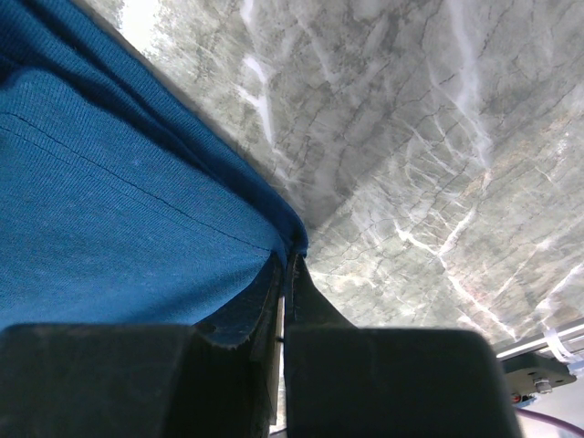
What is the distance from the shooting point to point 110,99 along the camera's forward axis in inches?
3.76

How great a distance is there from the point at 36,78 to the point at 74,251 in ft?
0.244

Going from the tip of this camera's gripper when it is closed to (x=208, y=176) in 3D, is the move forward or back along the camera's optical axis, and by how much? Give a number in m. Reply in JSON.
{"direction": "back", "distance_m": 0.033}

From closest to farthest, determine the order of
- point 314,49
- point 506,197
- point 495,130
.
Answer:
1. point 314,49
2. point 495,130
3. point 506,197

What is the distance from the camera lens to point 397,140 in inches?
4.33

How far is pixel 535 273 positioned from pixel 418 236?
74 mm

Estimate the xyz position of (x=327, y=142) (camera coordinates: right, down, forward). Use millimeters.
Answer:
(8, -23, 110)

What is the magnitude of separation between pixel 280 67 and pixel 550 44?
0.069 m

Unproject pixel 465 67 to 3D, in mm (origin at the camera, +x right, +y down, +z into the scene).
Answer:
(44, -39, 93)

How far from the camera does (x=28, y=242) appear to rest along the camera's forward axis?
0.444 ft

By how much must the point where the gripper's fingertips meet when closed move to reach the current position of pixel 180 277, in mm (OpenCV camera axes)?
(-47, 8, 8)

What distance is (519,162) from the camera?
119mm

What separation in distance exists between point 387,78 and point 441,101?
0.72 inches

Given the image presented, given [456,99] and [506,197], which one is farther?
[506,197]

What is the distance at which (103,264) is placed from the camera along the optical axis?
147 mm

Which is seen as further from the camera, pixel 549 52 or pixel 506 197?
pixel 506 197

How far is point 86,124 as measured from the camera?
9.9cm

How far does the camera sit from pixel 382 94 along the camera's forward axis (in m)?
0.098

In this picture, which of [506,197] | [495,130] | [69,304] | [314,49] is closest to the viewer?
[314,49]

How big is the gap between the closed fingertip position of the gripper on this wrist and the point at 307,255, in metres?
0.010

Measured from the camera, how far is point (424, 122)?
4.16 inches

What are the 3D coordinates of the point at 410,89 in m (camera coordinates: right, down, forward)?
(0.030, -0.035, 0.097)

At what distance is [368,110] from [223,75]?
4.1 cm

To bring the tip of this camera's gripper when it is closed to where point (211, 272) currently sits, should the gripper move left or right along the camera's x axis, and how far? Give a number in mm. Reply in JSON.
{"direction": "left", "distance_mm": 33}

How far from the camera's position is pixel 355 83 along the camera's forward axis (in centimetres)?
9.6

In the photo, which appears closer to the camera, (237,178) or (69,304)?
(237,178)

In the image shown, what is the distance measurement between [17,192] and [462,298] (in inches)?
7.87
